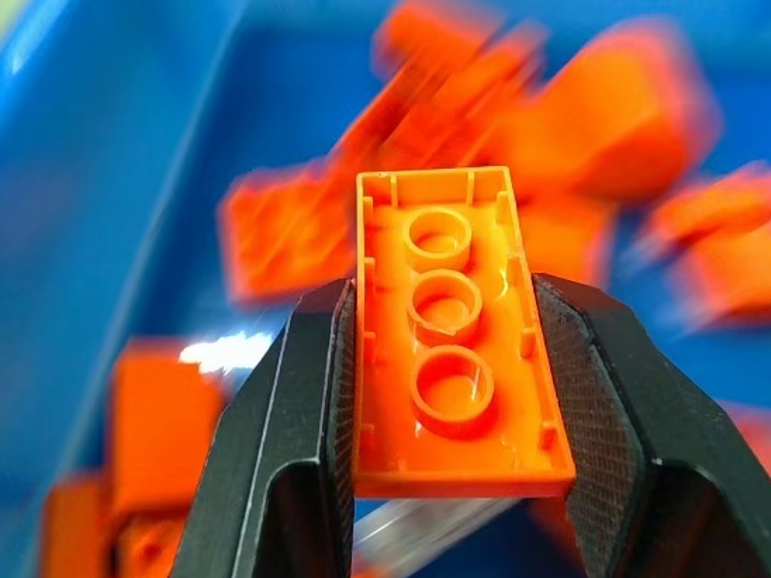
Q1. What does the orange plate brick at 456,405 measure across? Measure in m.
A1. roughly 0.029 m

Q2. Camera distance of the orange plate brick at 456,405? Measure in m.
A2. roughly 0.087 m

